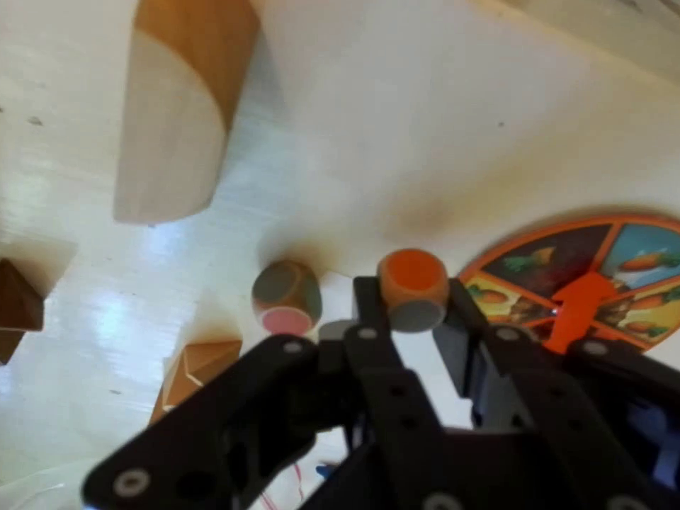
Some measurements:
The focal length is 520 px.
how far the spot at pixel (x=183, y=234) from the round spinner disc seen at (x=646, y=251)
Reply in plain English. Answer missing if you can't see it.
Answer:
Best guess: 5.8 in.
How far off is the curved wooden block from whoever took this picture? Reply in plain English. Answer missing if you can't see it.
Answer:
The camera is 4.4 in from the curved wooden block.
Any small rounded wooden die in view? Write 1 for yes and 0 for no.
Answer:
1
